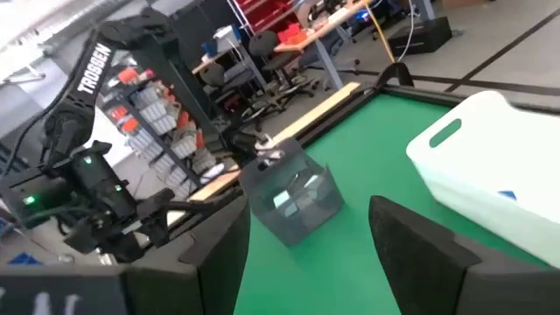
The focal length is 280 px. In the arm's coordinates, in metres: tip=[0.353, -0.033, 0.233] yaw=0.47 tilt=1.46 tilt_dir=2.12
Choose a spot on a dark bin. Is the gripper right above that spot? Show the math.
Dark bin: at (293, 201)
Going straight down, the gripper lands: below the picture
Offset right in the picture ≈ -0.092 m
Offset up in the picture ≈ 0.249 m
Picture right, in the arm's axes = (cos(yaw), sin(yaw)) = (cos(0.47), sin(0.47)) = (0.892, 0.453)
Picture up, in the arm's axes = (-sin(yaw), cos(yaw)) = (-0.453, 0.892)
Move = offset right × picture right + offset up × picture up = -0.092 × (0.892, 0.453) + 0.249 × (-0.453, 0.892) = (-0.195, 0.180) m
Target = tip + move = (0.353, -0.033) + (-0.195, 0.180) = (0.158, 0.147) m
Length of the move = √((-0.195)² + 0.180²) = 0.265 m
Lined up (within 0.02 m)? 0.265 ≥ 0.02, so no
